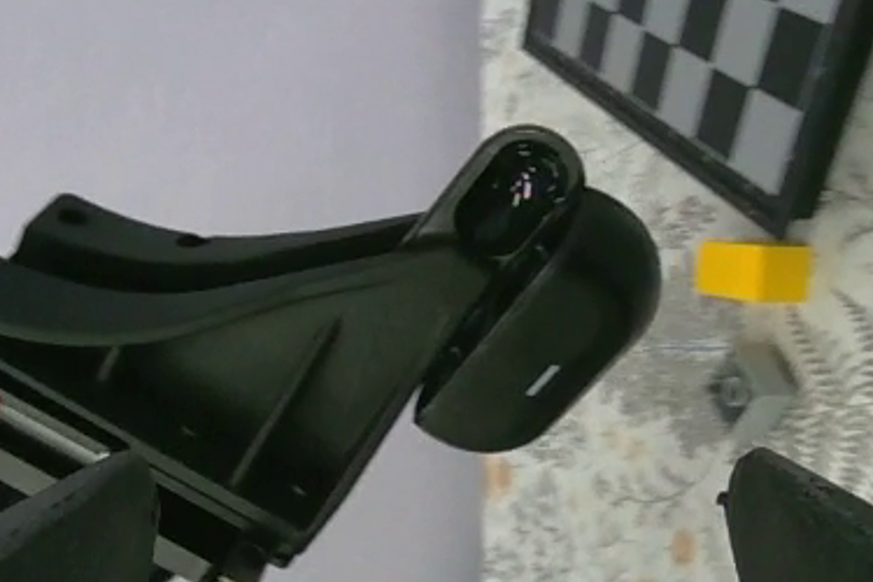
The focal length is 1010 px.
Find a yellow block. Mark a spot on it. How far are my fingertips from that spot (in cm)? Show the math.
Where the fingertips would meet: pixel (441, 475), depth ≈ 14.9 cm
Yellow block: pixel (748, 271), depth ≈ 43.6 cm
Ahead = object depth − fingertip depth = 43.6 − 14.9 = 28.7 cm
Right of the fingertips ≈ 13.1 cm
Down from the fingertips ≈ -5.3 cm
Straight-line distance = √(ahead² + right² + down²) = √(28.7² + 13.1² + (-5.3)²) = 32.0 cm
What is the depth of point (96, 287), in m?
0.25
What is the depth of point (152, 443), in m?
0.23
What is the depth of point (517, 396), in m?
0.20
